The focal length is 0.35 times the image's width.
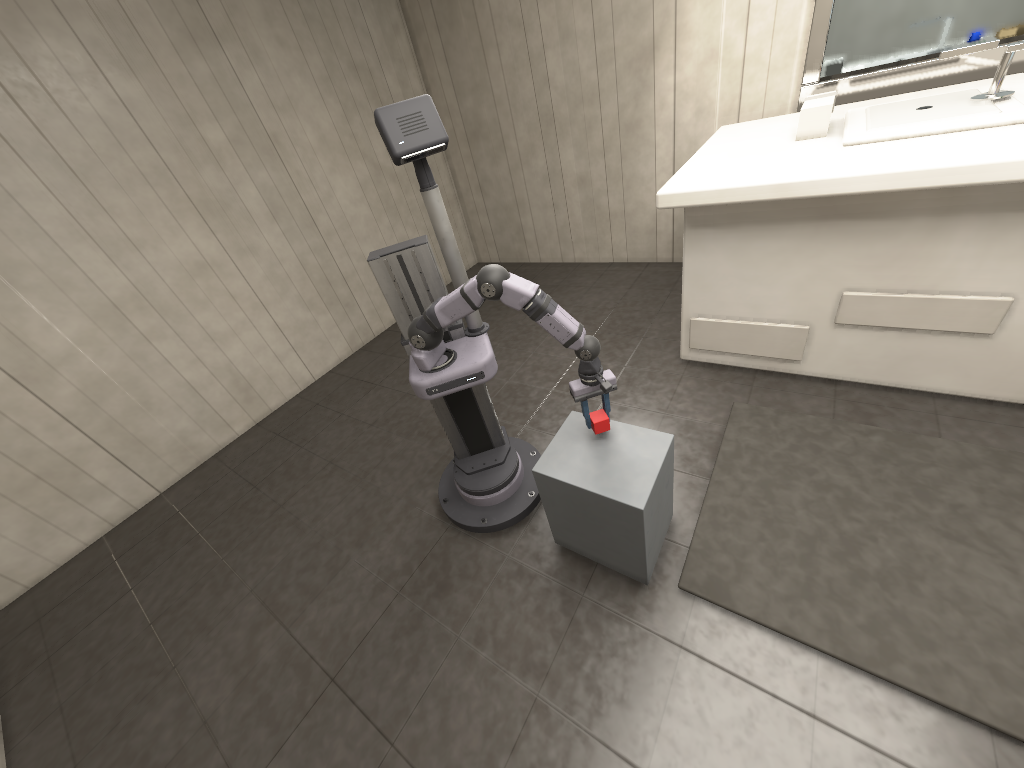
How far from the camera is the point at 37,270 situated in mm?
1727

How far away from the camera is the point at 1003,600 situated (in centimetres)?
97.9

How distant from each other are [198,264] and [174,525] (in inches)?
56.19

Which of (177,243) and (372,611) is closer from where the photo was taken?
(372,611)

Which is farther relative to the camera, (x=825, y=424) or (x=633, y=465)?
(x=825, y=424)

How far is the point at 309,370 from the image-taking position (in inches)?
110.65

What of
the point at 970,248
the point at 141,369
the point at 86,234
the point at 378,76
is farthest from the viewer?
the point at 378,76

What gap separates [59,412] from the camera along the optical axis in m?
1.855

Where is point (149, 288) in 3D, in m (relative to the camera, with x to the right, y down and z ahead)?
(-1.924, -0.507, 2.037)

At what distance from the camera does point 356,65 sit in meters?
2.701

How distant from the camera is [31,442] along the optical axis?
1800 millimetres

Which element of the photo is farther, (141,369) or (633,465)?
(141,369)

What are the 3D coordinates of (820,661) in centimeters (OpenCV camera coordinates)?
(79.5, 71.5, 98.8)

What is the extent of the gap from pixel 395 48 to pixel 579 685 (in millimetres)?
4003

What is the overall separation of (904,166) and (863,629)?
1.285m

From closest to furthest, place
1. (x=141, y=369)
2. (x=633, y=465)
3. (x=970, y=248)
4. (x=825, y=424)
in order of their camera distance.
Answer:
(x=633, y=465) < (x=970, y=248) < (x=825, y=424) < (x=141, y=369)

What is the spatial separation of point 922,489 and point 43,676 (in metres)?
3.245

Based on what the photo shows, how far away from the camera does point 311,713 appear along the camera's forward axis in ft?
3.844

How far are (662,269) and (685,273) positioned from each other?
1.280m

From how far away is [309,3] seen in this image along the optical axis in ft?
7.885

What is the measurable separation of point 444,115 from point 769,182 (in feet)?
9.541

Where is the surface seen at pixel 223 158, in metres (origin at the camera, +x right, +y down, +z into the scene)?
(-1.649, -1.289, 2.193)

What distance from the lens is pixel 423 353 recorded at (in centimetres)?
116.1
